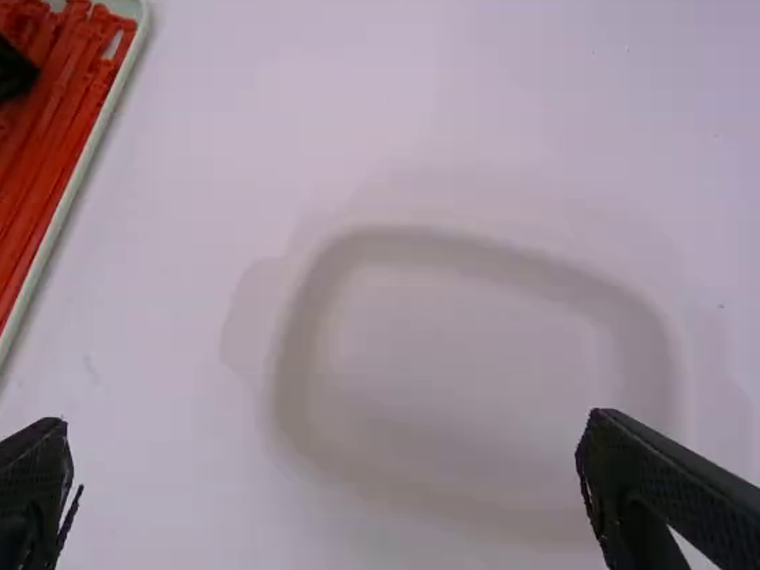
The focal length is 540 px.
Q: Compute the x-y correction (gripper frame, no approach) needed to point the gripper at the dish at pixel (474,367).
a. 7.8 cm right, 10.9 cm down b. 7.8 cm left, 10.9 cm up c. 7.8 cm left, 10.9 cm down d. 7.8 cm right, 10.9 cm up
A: a
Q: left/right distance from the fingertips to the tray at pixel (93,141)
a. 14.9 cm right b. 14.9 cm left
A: b
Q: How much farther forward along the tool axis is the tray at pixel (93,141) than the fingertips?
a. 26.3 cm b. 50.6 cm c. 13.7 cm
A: a
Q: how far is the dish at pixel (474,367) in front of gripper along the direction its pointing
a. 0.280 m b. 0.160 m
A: b
